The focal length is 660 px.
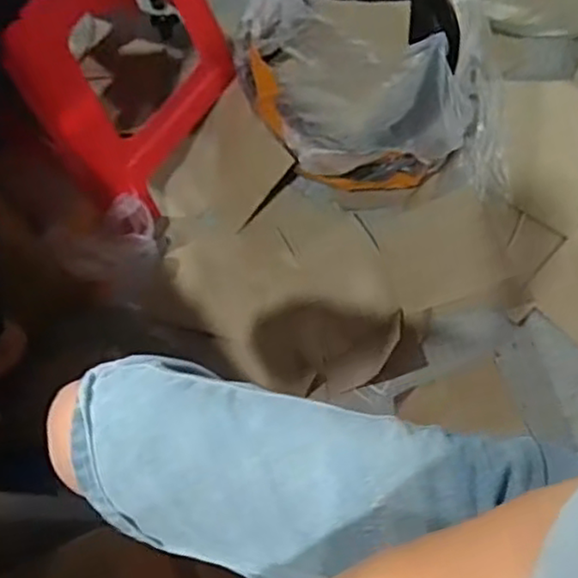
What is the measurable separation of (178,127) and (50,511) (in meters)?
0.72

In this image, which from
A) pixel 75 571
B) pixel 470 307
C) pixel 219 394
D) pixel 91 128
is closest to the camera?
pixel 219 394

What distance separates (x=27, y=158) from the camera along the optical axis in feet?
3.71

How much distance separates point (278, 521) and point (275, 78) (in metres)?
0.83

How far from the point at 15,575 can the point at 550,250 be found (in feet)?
3.20

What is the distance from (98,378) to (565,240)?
0.94 metres

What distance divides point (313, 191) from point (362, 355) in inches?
12.19

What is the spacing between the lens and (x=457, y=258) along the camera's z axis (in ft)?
3.78

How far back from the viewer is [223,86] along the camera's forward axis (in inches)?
45.91

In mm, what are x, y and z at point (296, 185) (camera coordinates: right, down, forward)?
(18, -179, 1230)

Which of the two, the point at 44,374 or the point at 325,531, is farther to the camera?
the point at 44,374

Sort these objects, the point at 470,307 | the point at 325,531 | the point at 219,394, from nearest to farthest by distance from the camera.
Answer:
the point at 325,531 < the point at 219,394 < the point at 470,307

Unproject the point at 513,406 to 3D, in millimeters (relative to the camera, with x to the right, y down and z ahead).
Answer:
(388, 203, 1097)

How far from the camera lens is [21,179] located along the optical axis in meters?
1.13

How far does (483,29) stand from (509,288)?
1.360 ft

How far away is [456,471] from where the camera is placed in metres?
0.44

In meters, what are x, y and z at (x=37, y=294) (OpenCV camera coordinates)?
(-0.383, 0.014, 1.083)

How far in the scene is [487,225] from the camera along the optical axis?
3.793 ft

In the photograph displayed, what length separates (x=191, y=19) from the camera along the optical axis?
3.561ft

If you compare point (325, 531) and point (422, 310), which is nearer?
point (325, 531)

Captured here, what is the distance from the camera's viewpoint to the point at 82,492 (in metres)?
0.49

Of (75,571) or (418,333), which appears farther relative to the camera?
(418,333)

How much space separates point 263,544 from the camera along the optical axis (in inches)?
17.61
